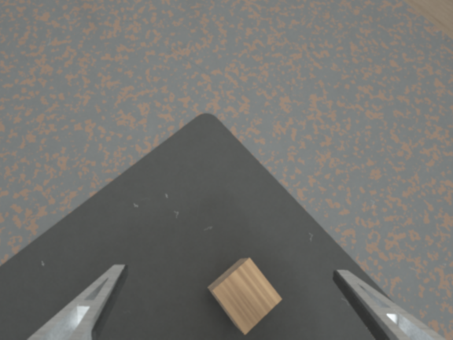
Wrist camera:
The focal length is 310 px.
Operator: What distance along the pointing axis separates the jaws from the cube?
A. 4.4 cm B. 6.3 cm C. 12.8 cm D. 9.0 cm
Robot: B
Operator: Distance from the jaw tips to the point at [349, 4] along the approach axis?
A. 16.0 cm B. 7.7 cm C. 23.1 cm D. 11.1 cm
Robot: C
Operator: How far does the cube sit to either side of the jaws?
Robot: right by 1.4 cm
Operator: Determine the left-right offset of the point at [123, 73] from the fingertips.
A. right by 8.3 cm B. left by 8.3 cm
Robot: B
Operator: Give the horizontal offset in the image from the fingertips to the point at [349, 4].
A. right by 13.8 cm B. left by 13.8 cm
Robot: A
